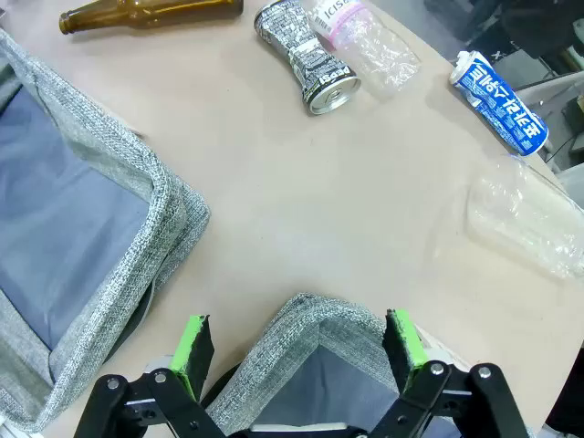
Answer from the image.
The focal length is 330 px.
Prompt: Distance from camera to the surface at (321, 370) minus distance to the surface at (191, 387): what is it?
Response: Close to 15.1cm.

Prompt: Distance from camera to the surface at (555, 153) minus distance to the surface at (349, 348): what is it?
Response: Close to 123.8cm.

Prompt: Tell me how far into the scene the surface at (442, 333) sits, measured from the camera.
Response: 28.3cm from the camera.

